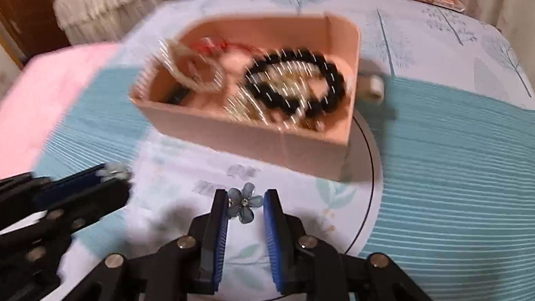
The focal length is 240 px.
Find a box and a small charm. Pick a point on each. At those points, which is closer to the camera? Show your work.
Box: pixel (202, 120), depth ≈ 15.8 cm
Small charm: pixel (243, 200), depth ≈ 12.9 cm
Depths: 12.9 < 15.8
Closer to the camera: small charm
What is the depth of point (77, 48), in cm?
85.1
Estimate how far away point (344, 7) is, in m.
0.27
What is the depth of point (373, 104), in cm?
17.7
